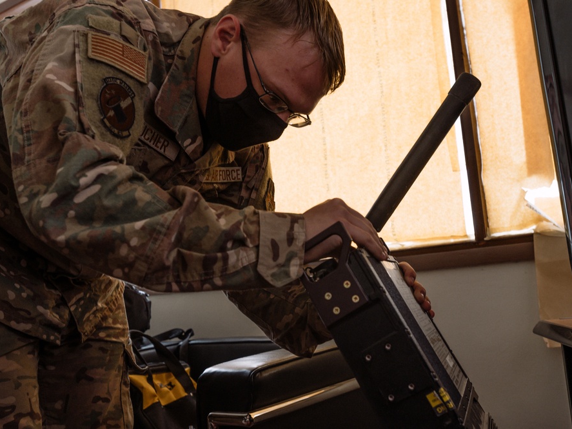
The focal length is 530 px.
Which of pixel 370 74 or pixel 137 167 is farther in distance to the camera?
pixel 370 74

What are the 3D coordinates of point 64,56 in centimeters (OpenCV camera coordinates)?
(-25, -18, 60)

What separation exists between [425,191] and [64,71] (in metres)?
1.34

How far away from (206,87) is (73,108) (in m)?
0.35

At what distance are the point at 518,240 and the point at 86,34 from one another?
53.4 inches

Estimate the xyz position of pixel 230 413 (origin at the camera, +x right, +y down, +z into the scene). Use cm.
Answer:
(-10, 36, 97)

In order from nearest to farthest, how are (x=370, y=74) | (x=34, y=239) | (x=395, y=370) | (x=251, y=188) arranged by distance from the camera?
(x=395, y=370) → (x=34, y=239) → (x=251, y=188) → (x=370, y=74)

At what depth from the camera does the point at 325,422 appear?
1.07 meters

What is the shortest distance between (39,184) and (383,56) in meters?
1.48

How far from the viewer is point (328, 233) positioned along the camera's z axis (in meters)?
0.59

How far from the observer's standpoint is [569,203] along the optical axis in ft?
3.47

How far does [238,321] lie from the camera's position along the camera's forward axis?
78.1 inches

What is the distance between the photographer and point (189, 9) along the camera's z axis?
2.24m

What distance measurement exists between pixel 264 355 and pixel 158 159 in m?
0.49

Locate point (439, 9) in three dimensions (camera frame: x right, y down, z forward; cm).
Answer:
(51, -68, 176)

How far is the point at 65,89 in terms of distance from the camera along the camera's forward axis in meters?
0.58

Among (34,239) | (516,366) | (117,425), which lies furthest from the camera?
(516,366)

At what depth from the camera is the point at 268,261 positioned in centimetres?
58

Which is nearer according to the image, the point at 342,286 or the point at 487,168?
the point at 342,286

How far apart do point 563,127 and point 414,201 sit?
711mm

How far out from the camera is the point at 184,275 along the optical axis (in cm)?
57

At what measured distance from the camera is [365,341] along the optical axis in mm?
551

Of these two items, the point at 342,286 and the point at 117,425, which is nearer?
the point at 342,286
